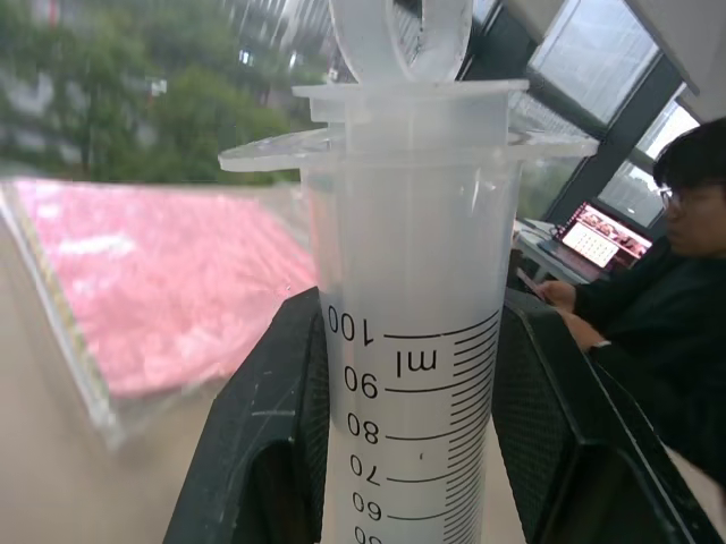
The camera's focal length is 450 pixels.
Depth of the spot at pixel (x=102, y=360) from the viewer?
Its depth is about 303 mm.

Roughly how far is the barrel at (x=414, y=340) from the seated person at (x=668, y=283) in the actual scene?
Somewhere around 1012 mm.

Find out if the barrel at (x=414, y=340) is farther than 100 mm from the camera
no

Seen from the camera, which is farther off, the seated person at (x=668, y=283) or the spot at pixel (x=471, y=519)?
The seated person at (x=668, y=283) is more distant.

